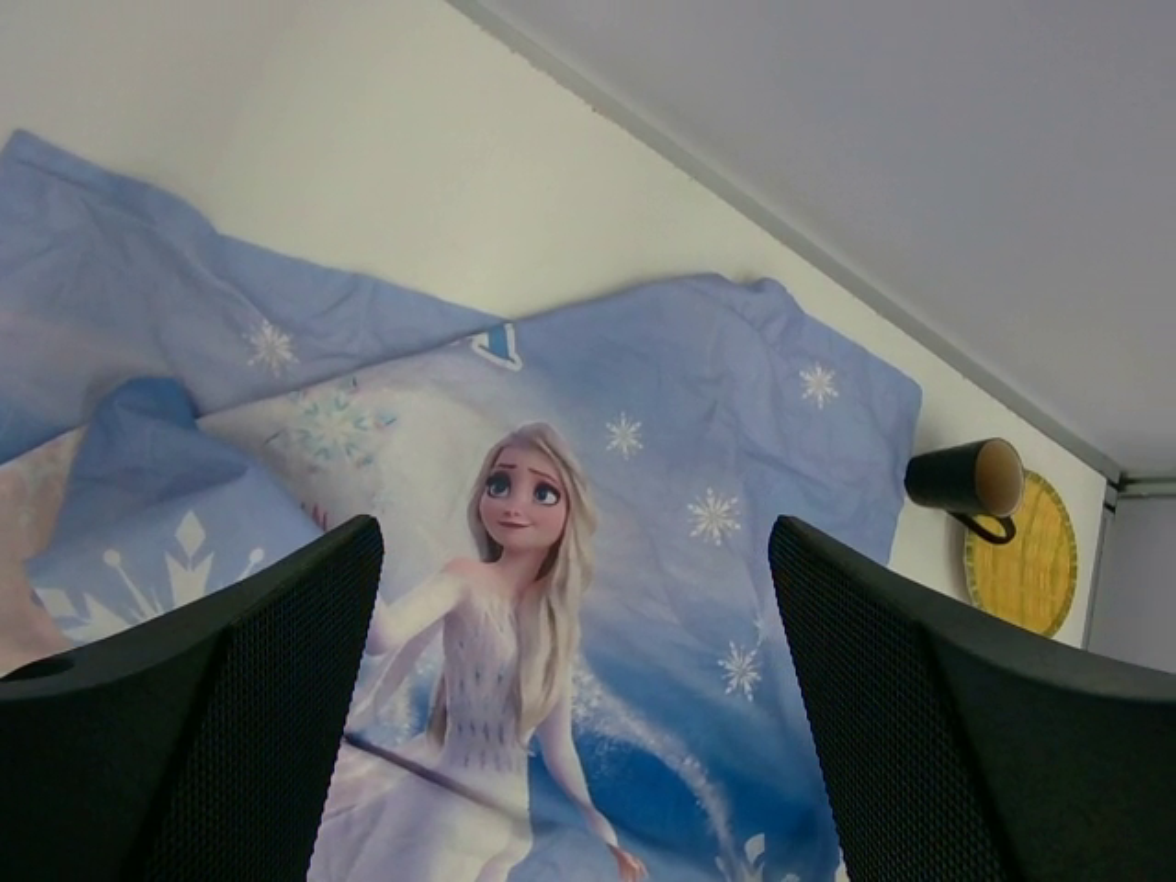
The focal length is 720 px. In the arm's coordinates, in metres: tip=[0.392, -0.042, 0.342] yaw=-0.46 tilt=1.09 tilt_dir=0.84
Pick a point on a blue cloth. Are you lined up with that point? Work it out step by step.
Blue cloth: at (173, 515)
Spot straight below the gripper: (333, 543)
Error right in the picture ~ -0.081 m
Error up in the picture ~ 0.011 m
Picture right, in the arm's axes = (cos(yaw), sin(yaw)) = (cos(-0.46), sin(-0.46)) = (0.896, -0.444)
Picture up, in the arm's axes = (-sin(yaw), cos(yaw)) = (0.444, 0.896)
Move = error right * picture right + error up * picture up = -0.081 * (0.896, -0.444) + 0.011 * (0.444, 0.896) = (-0.068, 0.046) m
Goal = tip + move = (0.392, -0.042) + (-0.068, 0.046) = (0.324, 0.004) m
Distance to move = sqrt((-0.068)**2 + 0.046**2) = 0.082 m
Lined up (within 0.02 m)? 0.082 >= 0.02, so no
